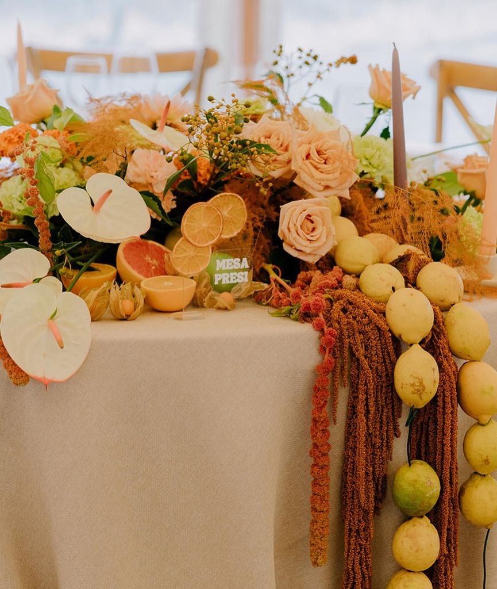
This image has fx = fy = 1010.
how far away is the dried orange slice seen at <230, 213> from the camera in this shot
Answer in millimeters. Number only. 1418
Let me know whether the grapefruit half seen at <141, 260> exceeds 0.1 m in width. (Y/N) N
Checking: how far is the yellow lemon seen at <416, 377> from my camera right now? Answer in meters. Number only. 1.297
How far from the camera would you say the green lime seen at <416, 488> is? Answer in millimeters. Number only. 1329
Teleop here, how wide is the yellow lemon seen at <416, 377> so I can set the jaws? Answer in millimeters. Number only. 58
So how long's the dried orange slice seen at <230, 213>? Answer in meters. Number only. 0.061
